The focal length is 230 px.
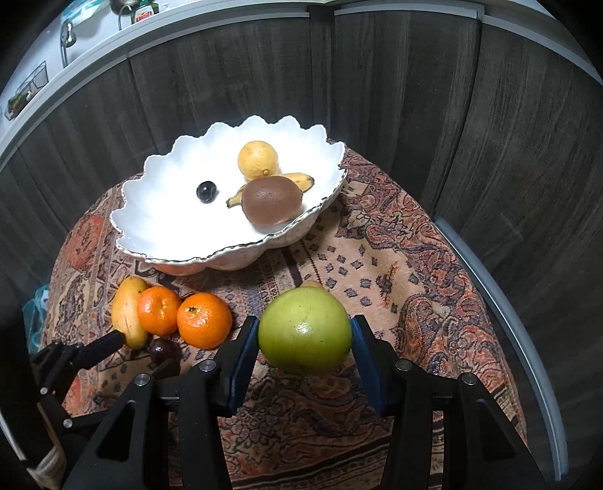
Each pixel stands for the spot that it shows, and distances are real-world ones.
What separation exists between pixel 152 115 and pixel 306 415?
0.592 m

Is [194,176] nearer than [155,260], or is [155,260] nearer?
[155,260]

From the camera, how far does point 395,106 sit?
0.305 meters

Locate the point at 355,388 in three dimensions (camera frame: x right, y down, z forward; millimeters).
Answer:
(38, 98, 153)

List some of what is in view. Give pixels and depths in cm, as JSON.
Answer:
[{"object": "white scalloped bowl", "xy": [158, 222], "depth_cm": 25.6}, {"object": "green apple", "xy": [304, 330], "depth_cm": 9.9}]

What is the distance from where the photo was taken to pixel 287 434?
135mm

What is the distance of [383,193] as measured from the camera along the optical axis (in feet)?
0.890

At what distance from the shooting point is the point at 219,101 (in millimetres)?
409

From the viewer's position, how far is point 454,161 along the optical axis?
25.2cm

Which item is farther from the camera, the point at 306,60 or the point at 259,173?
the point at 306,60

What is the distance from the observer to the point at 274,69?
39.1 cm

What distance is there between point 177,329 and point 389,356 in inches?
6.92

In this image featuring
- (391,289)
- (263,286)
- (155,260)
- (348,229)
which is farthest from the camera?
(348,229)

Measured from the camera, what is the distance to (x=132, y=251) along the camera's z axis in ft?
0.563

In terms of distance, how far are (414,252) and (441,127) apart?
0.625 ft

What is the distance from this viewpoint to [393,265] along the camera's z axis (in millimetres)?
189

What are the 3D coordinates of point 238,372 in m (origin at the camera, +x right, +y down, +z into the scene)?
(-0.024, 0.041, 0.075)

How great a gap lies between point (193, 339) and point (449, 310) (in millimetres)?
221
